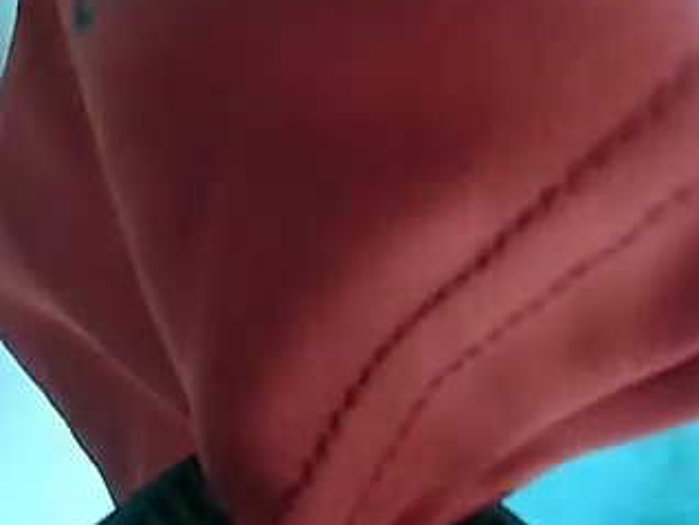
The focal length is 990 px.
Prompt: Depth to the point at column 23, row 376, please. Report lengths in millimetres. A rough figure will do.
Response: 253

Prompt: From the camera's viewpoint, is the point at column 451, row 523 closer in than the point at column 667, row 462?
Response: yes

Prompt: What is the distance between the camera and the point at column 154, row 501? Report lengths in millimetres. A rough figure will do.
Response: 114

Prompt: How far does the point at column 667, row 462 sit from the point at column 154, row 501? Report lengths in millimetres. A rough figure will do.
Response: 224

